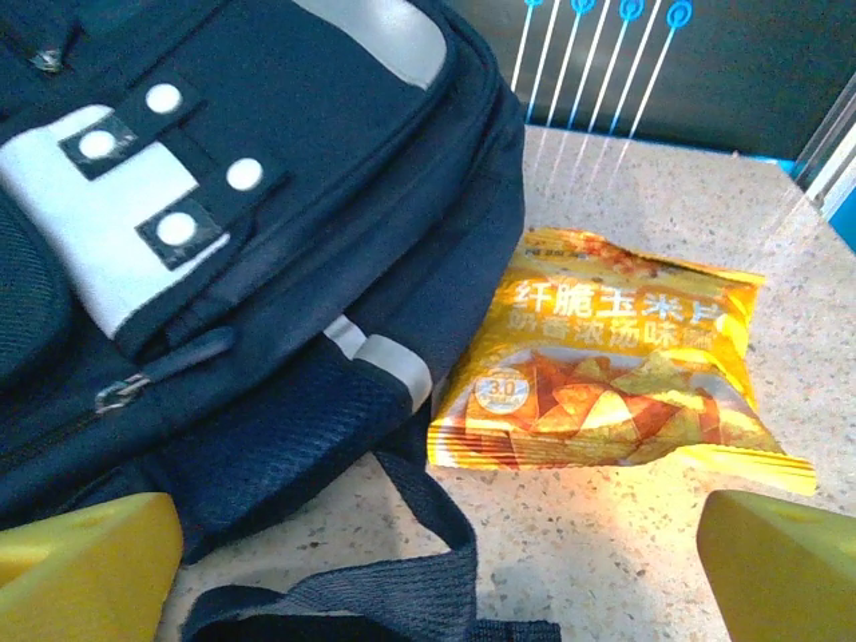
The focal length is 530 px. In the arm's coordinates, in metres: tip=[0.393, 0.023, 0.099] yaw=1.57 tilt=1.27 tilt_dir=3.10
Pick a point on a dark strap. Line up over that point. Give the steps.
Dark strap: at (401, 589)
Spot straight below the gripper: (412, 608)
Gap right in the image ≈ -0.003 m
Gap up in the image ≈ 0.004 m
Image right, in the arm's axes = (cos(yaw), sin(yaw)) = (cos(1.57), sin(1.57)) = (0.001, 1.000)
Image up, in the arm's axes = (-sin(yaw), cos(yaw)) = (-1.000, 0.001)
Move = gap right × image right + gap up × image up = -0.003 × (0.001, 1.000) + 0.004 × (-1.000, 0.001) = (-0.004, -0.003) m
New position = tip + move = (0.393, 0.023) + (-0.004, -0.003) = (0.389, 0.020) m
Length of the move = √((-0.004)² + (-0.003)²) = 0.005 m
Lined up already (within 0.02 m)? 0.005 < 0.02, so yes
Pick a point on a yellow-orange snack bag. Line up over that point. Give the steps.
Yellow-orange snack bag: at (609, 368)
Spot straight below the gripper: (412, 608)
Gap right in the image ≈ 0.077 m
Gap up in the image ≈ 0.096 m
Image right, in the arm's axes = (cos(yaw), sin(yaw)) = (cos(1.57), sin(1.57)) = (0.001, 1.000)
Image up, in the arm's axes = (-sin(yaw), cos(yaw)) = (-1.000, 0.001)
Move = gap right × image right + gap up × image up = 0.077 × (0.001, 1.000) + 0.096 × (-1.000, 0.001) = (-0.096, 0.077) m
New position = tip + move = (0.393, 0.023) + (-0.096, 0.077) = (0.297, 0.100) m
Length of the move = √((-0.096)² + 0.077²) = 0.123 m
Lined up already (within 0.02 m)? 0.123 ≥ 0.02, so no
